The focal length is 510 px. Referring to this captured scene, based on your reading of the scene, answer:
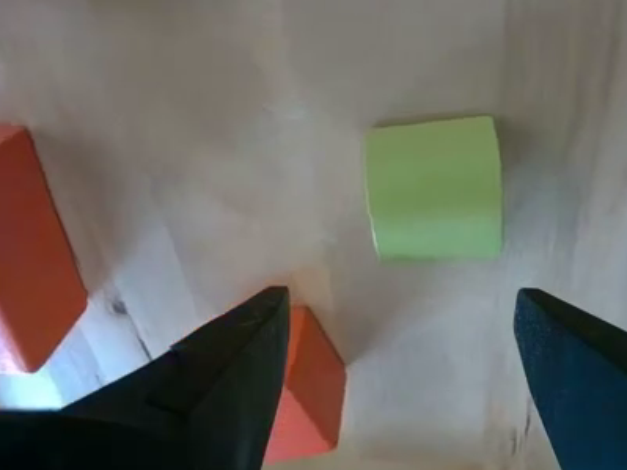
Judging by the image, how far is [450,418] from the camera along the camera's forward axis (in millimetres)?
174

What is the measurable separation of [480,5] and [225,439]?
0.092m

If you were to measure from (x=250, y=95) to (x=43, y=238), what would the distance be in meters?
0.071

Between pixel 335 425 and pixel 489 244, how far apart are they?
0.075m

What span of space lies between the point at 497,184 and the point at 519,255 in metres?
0.038

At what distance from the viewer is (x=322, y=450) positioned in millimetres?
145

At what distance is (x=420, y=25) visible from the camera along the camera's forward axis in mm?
105

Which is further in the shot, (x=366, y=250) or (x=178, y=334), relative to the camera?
(x=178, y=334)

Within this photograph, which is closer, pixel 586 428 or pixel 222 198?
pixel 586 428

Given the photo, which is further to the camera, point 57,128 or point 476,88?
point 57,128

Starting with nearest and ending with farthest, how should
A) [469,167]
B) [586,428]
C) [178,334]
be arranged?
[586,428] < [469,167] < [178,334]

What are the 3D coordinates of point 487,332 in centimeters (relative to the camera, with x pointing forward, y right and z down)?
(14.9, 5.2, 2.9)

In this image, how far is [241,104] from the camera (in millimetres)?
122

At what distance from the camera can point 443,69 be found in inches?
4.28

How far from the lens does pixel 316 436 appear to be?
0.468ft

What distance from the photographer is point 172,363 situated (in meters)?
0.073

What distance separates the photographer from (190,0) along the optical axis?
0.111m

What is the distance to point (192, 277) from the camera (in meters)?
0.156

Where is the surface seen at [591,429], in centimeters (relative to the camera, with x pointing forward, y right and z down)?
(7.5, 4.3, 3.0)

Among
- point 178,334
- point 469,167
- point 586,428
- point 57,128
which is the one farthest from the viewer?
point 178,334

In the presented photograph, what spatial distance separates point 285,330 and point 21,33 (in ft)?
0.302

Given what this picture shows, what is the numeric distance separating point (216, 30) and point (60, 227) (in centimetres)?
7.6

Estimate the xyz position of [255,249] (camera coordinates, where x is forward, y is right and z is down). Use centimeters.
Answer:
(14.6, -1.6, 0.4)
